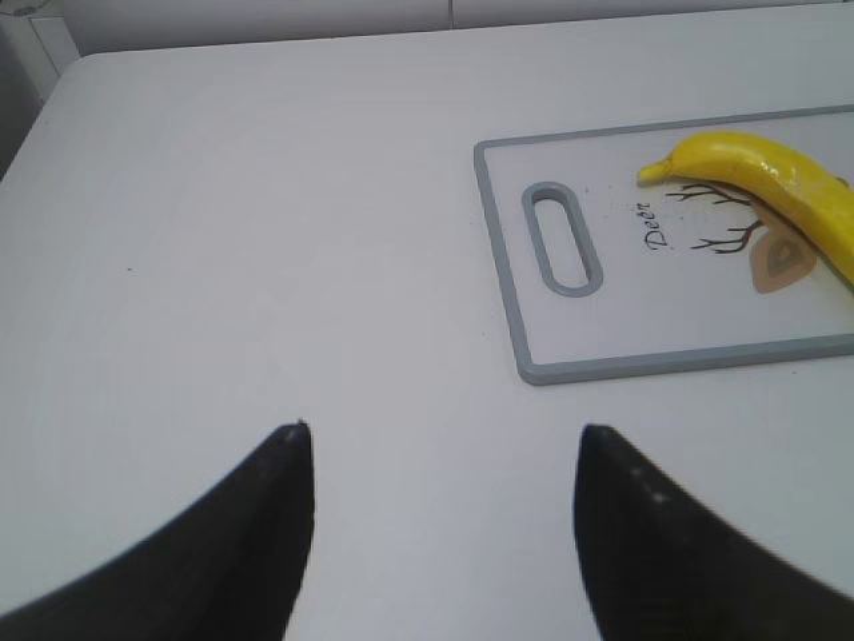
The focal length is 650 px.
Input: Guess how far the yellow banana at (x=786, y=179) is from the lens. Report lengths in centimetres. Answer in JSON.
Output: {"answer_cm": 44.8}
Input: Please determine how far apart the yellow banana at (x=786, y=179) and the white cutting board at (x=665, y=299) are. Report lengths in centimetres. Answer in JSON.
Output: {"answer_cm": 12.5}
